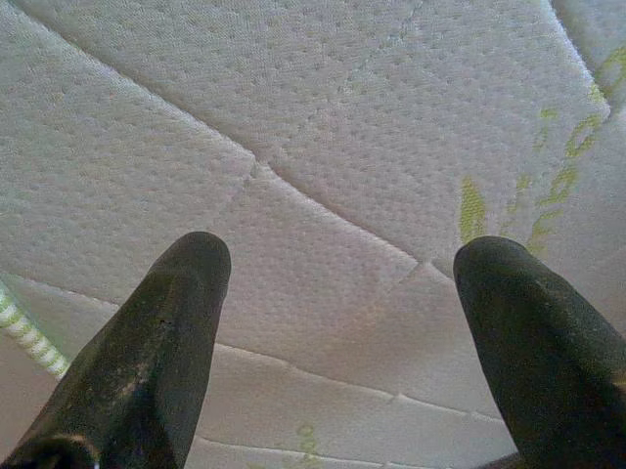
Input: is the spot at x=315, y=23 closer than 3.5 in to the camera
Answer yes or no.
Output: No.
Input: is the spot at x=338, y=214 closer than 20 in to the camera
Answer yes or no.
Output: Yes.
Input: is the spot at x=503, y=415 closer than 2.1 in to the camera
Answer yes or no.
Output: No.
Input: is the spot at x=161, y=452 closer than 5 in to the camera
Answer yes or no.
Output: Yes.
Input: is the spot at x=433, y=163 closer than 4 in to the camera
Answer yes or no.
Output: No.
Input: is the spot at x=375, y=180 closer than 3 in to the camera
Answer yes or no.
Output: No.
